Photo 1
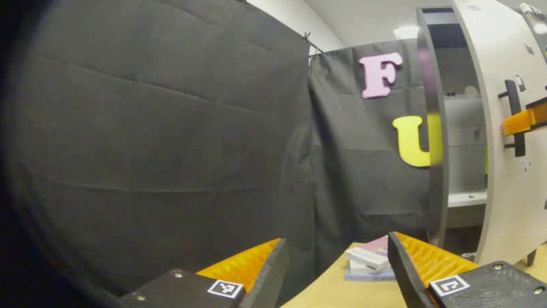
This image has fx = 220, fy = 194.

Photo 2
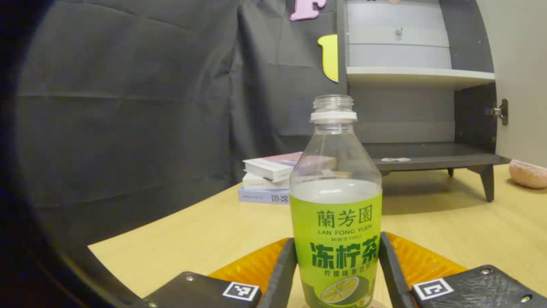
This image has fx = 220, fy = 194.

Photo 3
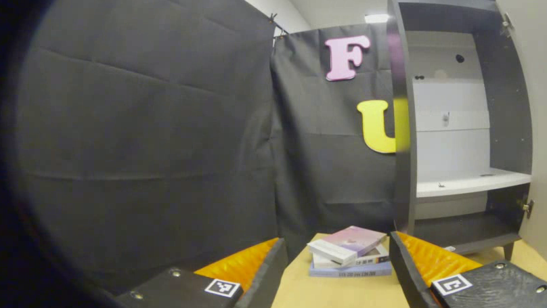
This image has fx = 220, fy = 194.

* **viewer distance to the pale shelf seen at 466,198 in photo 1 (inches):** 16
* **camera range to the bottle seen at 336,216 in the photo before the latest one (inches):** 4
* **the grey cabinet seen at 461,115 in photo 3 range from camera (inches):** 21
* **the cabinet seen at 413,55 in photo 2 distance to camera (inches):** 21
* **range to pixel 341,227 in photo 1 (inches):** 44
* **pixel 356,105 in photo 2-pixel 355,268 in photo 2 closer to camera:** pixel 355,268 in photo 2
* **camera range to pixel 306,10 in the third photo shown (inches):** 104
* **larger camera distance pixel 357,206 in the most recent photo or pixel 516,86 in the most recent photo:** pixel 357,206 in the most recent photo
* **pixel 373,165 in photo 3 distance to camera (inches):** 40
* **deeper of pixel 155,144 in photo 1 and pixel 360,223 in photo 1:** pixel 360,223 in photo 1
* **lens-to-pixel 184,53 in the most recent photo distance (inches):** 32
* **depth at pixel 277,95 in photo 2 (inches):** 43
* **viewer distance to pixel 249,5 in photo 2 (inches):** 46
